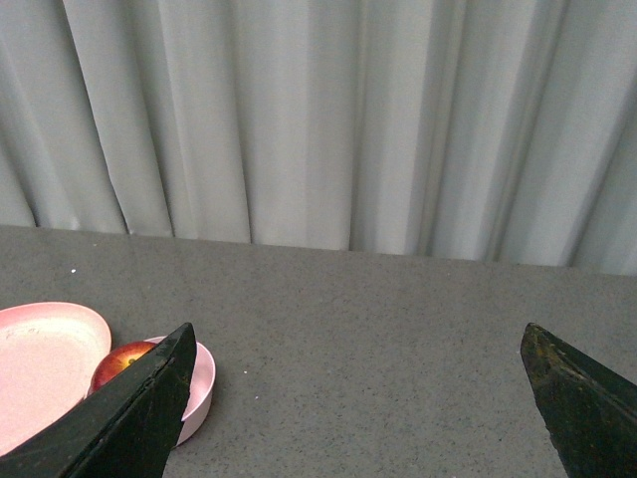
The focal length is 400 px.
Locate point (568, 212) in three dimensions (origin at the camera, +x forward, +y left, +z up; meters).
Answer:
(0.631, -0.401, 0.050)

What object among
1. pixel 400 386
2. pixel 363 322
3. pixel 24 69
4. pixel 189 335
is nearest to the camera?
pixel 189 335

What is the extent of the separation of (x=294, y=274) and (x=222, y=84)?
30.1cm

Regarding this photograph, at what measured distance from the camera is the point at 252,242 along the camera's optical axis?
0.73 metres

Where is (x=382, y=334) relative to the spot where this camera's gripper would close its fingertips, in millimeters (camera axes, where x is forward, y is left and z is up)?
(415, -75, -95)

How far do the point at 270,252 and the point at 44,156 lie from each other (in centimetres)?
41.6

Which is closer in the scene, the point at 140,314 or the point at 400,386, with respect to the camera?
the point at 400,386

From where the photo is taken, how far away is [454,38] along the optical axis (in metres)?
0.54

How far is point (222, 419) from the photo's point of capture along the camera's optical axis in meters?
0.41

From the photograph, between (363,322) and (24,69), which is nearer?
(363,322)

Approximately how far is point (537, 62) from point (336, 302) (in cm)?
44.0

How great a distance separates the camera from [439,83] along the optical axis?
560 millimetres

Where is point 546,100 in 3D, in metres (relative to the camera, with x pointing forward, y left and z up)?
(0.586, -0.340, 0.215)

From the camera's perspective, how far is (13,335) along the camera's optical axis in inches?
19.98

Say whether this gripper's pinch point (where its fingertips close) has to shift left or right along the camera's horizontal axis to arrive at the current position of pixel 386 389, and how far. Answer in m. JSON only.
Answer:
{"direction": "right", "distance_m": 0.067}

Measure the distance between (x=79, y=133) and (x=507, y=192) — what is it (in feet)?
2.30

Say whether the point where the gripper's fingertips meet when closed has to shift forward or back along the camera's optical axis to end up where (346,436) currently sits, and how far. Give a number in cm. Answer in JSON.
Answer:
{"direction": "forward", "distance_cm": 29.3}

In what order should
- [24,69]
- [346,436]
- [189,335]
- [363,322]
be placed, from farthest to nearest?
1. [24,69]
2. [363,322]
3. [346,436]
4. [189,335]

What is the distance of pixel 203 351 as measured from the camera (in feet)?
1.42

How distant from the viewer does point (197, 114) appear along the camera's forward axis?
1.907 feet

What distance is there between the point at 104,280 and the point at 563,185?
0.73 m

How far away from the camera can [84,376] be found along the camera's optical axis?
0.45 meters

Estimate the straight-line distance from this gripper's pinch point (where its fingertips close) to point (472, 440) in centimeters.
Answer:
36.6

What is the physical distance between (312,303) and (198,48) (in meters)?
0.38

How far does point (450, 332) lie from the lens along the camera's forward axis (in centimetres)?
52.0

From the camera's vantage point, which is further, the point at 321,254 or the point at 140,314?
the point at 321,254

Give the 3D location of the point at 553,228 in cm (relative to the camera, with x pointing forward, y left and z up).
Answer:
(65.1, -38.8, 2.5)
